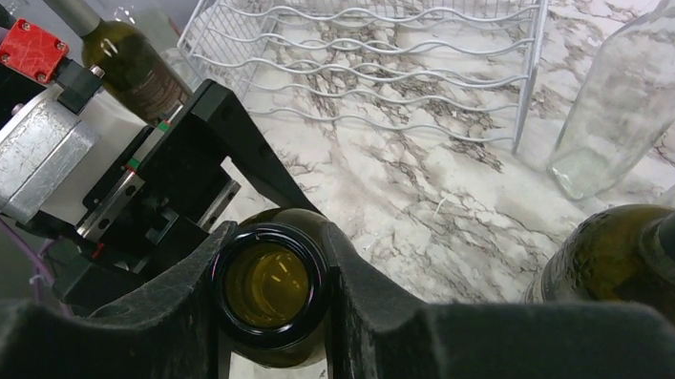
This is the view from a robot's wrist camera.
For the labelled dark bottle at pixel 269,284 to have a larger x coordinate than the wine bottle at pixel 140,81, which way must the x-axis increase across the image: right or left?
right

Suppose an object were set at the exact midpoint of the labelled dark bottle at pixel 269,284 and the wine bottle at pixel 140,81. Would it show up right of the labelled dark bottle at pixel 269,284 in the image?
no

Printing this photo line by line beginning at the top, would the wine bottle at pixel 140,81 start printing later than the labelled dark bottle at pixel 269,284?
no

